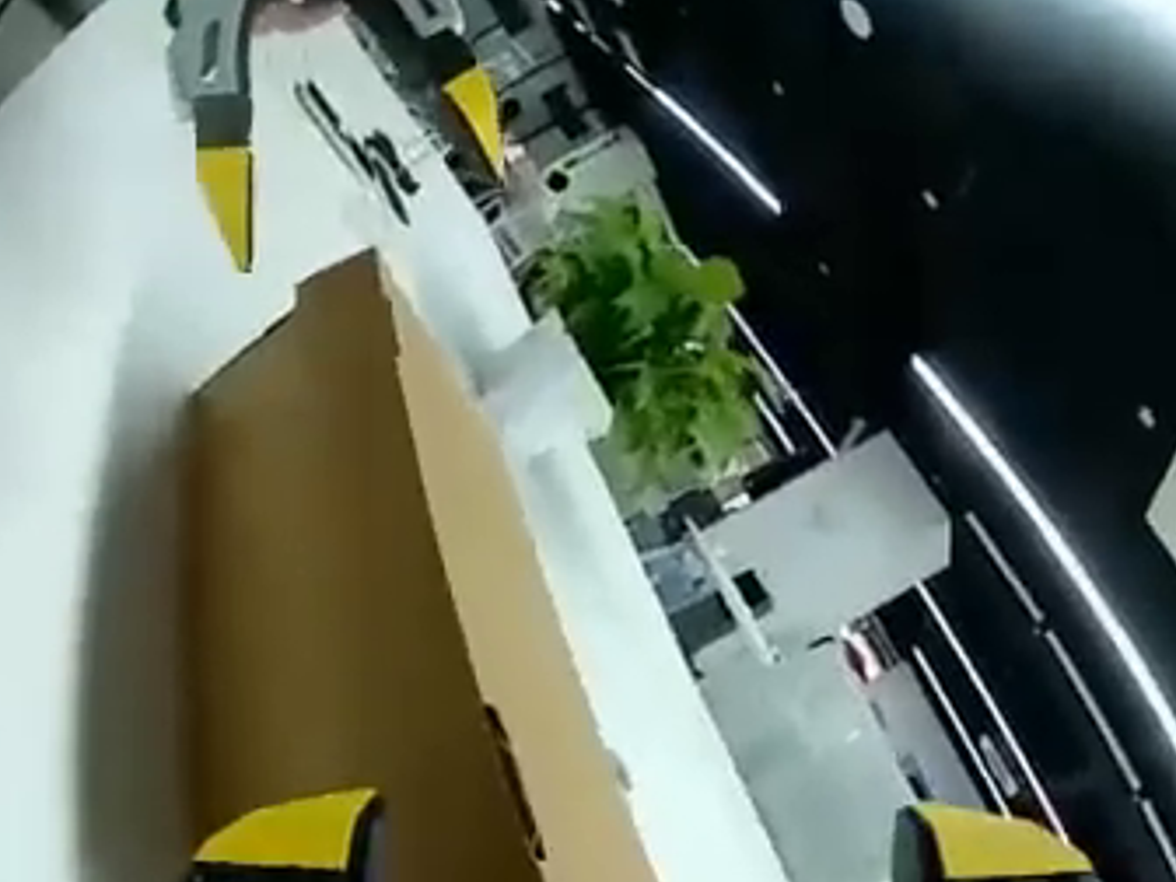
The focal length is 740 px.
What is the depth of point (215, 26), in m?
0.21
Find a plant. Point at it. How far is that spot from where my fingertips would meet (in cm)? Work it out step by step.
Where the fingertips would meet: at (682, 783), depth ≈ 12.8 cm
Plant: at (642, 309), depth ≈ 78.8 cm
Forward = object depth - fingertip depth = 78.8 - 12.8 = 66.0 cm
Right of the fingertips ≈ 1.2 cm
Down from the fingertips ≈ -24.4 cm
Straight-line distance = √(forward² + right² + down²) = √(66.0² + 1.2² + (-24.4)²) = 70.4 cm
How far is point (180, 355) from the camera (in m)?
0.30
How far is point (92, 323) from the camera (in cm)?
24.5
